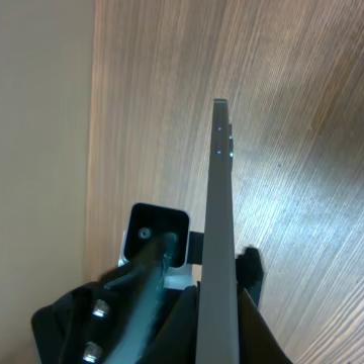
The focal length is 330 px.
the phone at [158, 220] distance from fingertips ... 0.140 meters
